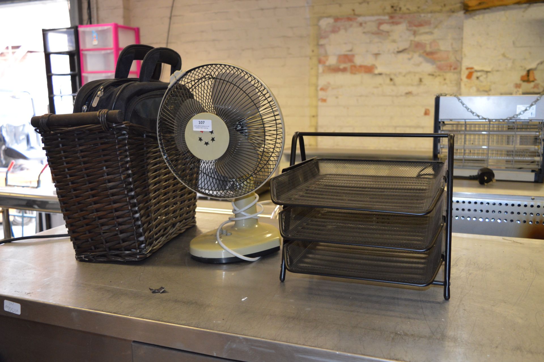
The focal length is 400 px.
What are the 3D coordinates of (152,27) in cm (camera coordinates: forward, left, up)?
(400, 119, 152)

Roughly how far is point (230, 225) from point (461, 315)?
543 millimetres

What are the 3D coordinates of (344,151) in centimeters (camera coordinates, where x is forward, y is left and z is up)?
(283, -51, 21)

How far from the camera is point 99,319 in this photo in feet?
2.15

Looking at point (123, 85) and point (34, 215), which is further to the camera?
point (34, 215)

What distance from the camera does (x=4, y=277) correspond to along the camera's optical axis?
0.81 meters

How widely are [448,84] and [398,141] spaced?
56 cm

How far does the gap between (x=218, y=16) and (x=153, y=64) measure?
3.12 m

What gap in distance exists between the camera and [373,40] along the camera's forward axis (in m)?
3.21

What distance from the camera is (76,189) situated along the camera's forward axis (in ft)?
2.76

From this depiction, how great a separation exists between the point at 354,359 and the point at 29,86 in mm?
4804

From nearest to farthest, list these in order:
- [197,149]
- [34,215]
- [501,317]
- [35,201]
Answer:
[501,317]
[197,149]
[35,201]
[34,215]

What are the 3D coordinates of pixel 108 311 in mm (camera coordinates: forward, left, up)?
(655, 265, -212)

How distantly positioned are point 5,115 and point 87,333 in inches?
178

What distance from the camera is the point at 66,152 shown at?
827 millimetres

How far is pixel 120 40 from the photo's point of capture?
12.4ft

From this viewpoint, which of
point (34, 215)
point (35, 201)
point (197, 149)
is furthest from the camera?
point (34, 215)

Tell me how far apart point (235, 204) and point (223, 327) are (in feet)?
1.21

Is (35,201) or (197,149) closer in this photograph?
(197,149)

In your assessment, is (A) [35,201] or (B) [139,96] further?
(A) [35,201]

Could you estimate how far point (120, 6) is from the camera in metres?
3.97

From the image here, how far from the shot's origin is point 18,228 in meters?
3.79

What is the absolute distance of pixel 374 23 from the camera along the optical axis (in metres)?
3.19
